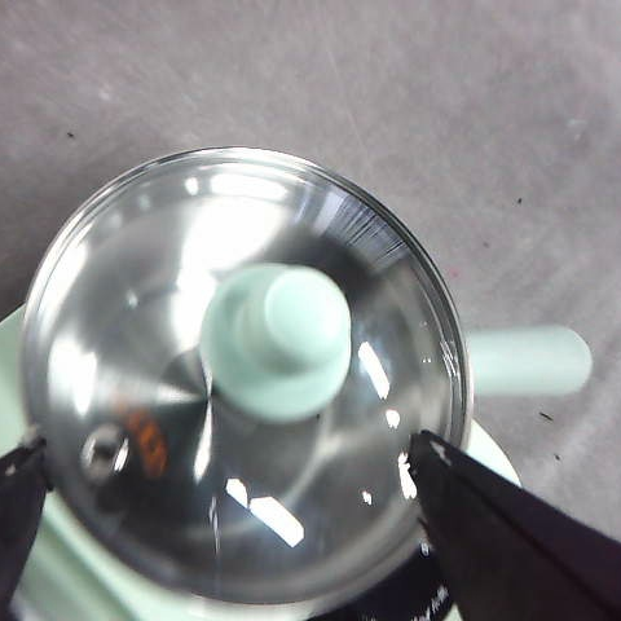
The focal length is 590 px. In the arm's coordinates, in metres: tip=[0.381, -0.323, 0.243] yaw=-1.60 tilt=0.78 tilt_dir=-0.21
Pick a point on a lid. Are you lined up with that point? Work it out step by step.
Lid: at (177, 479)
Going straight down, the gripper lands at: (194, 493)
Gap right in the image ≈ -0.005 m
Gap up in the image ≈ 0.005 m
Image right, in the arm's axes = (cos(yaw), sin(yaw)) = (cos(-1.60), sin(-1.60)) = (-0.029, -1.000)
Image up, in the arm's axes = (-sin(yaw), cos(yaw)) = (1.000, -0.029)
Move = gap right × image right + gap up × image up = -0.005 × (-0.029, -1.000) + 0.005 × (1.000, -0.029) = (0.005, 0.005) m
Goal = tip + move = (0.381, -0.323) + (0.005, 0.005) = (0.386, -0.318) m
Length of the move = √(0.005² + 0.005²) = 0.007 m
Lined up (within 0.02 m)? 0.007 < 0.02, so yes
